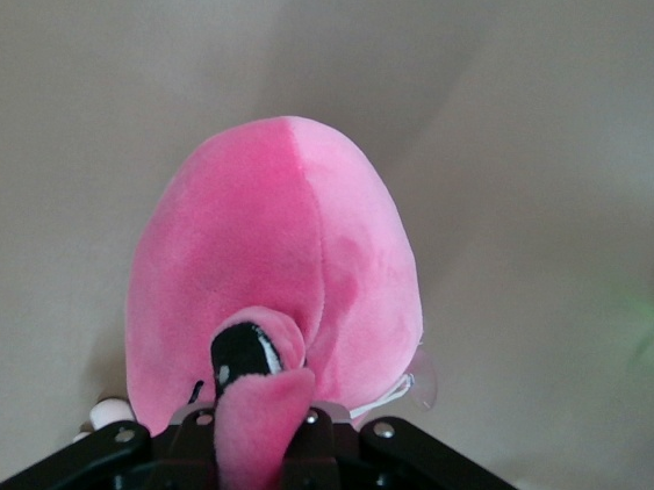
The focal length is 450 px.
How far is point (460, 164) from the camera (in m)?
0.430
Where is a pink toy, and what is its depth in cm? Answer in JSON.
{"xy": [274, 297], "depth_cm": 14.7}
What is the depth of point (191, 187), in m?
0.170
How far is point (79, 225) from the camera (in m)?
0.413
